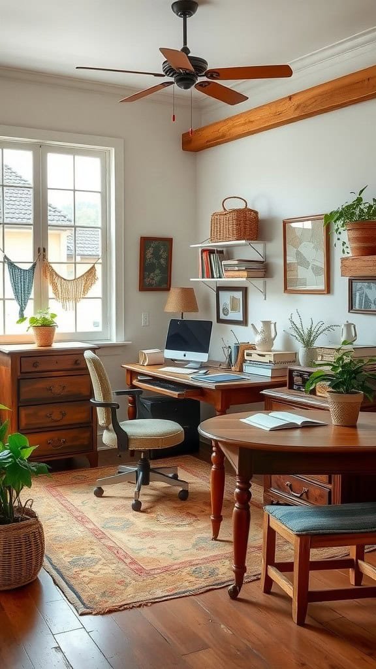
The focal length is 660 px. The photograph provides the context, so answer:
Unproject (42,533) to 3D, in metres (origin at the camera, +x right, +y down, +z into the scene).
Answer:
(-0.67, 0.92, 3.05)

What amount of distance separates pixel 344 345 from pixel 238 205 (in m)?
1.93

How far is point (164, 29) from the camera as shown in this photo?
4.05m

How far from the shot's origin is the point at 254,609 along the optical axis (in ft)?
9.02

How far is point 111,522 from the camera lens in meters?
3.78

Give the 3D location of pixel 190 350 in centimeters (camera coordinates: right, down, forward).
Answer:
(2, 12, 502)

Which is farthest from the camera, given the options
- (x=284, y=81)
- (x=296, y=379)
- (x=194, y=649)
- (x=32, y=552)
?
(x=284, y=81)

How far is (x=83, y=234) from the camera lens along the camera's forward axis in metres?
5.41

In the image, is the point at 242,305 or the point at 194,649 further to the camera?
the point at 242,305

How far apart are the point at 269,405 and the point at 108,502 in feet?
3.87

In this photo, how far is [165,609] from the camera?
9.03 ft

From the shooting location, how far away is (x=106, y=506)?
4.05 metres

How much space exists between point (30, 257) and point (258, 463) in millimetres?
3099

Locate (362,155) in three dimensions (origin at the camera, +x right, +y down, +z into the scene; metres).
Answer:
(1.08, -1.11, 4.10)

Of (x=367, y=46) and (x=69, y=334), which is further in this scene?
(x=69, y=334)

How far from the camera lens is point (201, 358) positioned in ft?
16.2

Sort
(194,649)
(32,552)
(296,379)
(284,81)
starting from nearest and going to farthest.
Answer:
(194,649), (32,552), (296,379), (284,81)

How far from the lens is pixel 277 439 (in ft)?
8.99

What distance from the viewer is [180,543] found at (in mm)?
3457

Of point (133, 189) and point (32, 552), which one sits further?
point (133, 189)

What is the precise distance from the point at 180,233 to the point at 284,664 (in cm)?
404

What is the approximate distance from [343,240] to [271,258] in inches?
31.2

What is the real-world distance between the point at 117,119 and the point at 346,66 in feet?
6.46
